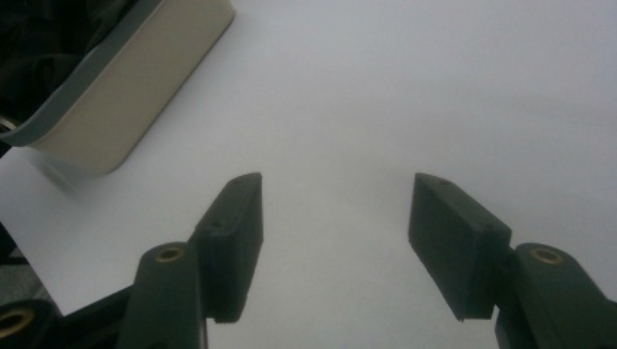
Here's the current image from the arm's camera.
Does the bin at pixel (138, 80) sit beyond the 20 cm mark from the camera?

yes

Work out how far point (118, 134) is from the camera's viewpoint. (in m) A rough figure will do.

0.31 m

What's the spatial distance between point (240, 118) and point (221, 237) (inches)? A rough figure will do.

9 in

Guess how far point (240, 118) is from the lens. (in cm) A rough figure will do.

29 cm

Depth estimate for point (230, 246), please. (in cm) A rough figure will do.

7 cm

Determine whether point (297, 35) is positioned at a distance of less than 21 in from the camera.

yes

